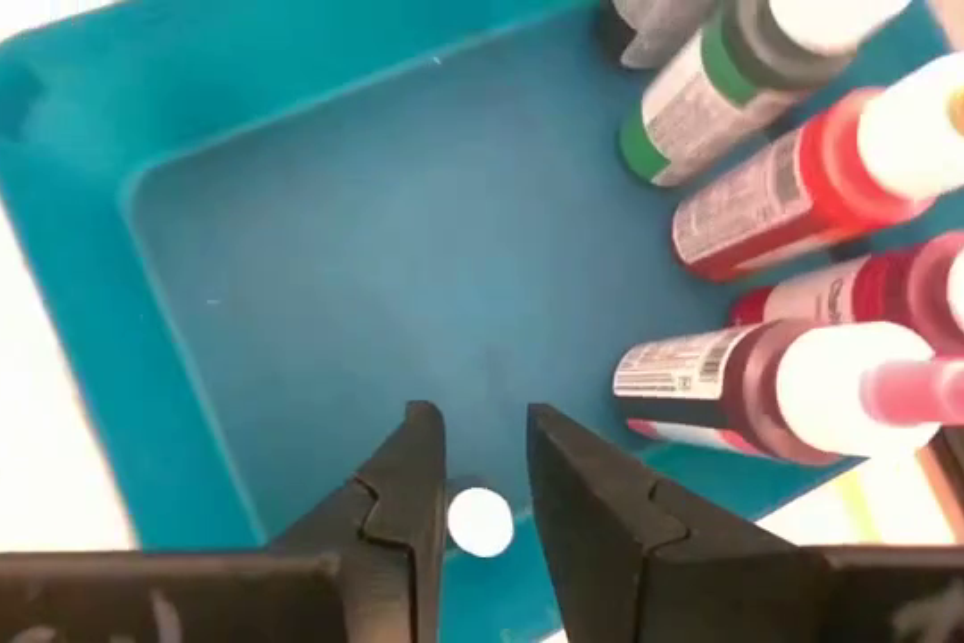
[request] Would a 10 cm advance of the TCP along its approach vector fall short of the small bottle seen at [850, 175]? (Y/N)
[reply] N
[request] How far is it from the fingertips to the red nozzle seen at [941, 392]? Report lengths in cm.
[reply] About 8.3 cm.
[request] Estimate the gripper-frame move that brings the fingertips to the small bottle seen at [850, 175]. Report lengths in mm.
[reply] Move the gripper 94 mm to the right, 40 mm up and 52 mm forward.
